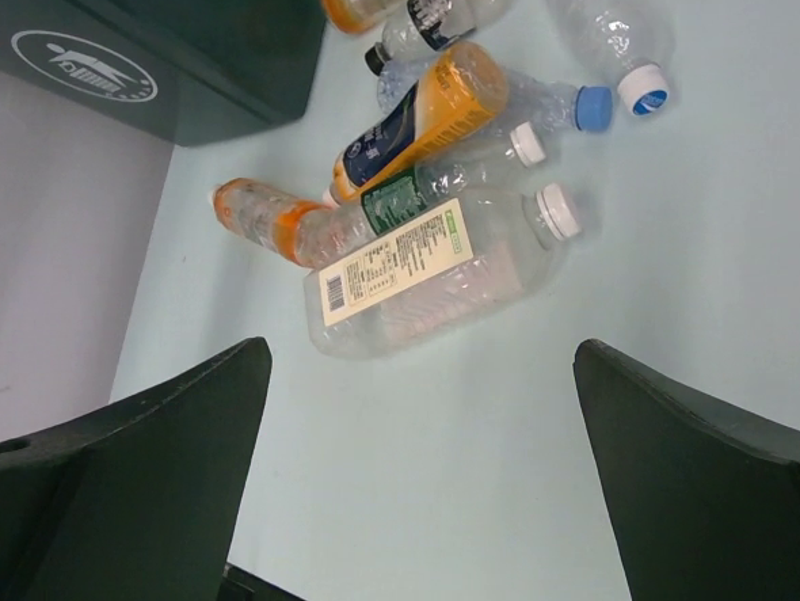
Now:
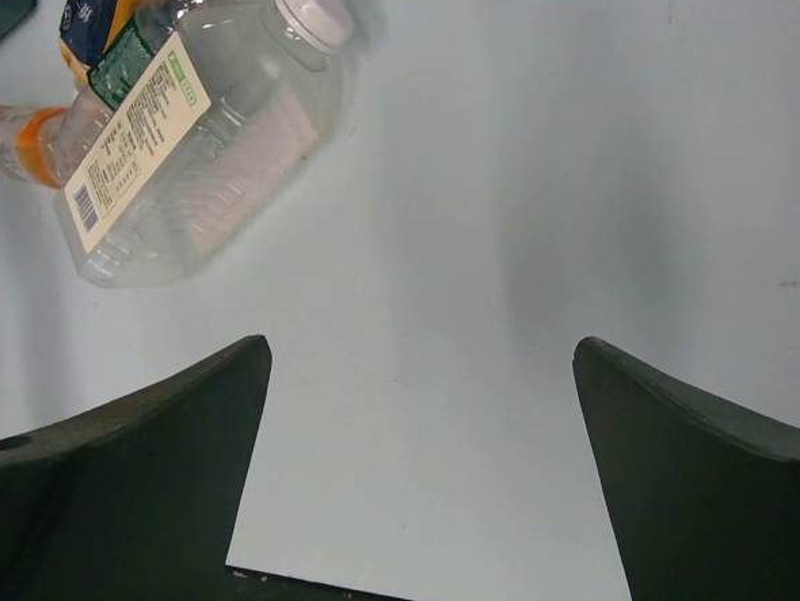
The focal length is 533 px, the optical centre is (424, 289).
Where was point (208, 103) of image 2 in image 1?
[470, 256]
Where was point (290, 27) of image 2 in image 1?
[541, 216]
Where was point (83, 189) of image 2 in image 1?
[337, 278]
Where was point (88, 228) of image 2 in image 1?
[333, 308]
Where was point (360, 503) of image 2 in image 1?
[474, 594]
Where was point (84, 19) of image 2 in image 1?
[369, 157]
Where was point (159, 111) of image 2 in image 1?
[426, 248]
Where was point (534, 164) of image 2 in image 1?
[701, 366]
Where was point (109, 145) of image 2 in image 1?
[372, 256]
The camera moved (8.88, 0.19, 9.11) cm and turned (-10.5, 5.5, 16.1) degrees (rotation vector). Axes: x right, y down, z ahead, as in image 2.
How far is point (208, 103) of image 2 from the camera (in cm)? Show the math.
In image 1: (470, 256)
Lens distortion: small
With the camera's turn undone = (470, 256) rotated by (10.5, -5.5, -16.1) degrees = (395, 152)
Shift in x = 395 − 208 = 187 px
Pixels from centre = 395 − 424 = -29 px
Depth = (focal length × move right − pixels from centre × move ahead) ÷ shift = (533 × 8.88 − (-29) × 9.11) ÷ 187 = (4733.04 − (-264.19)) ÷ 187 = 4997.23 ÷ 187 = 26.7 cm
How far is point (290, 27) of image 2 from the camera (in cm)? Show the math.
In image 1: (541, 216)
Lens distortion: small
With the camera's turn undone = (541, 216) rotated by (10.5, -5.5, -16.1) degrees = (454, 92)
Shift in x = 454 − 290 = 164 px
Pixels from centre = 454 − 424 = 30 px
Depth = (focal length × move right − pixels from centre × move ahead) ÷ shift = (533 × 8.88 − 30 × 9.11) ÷ 164 = (4733.04 − 273.3) ÷ 164 = 4459.74 ÷ 164 = 27.2 cm
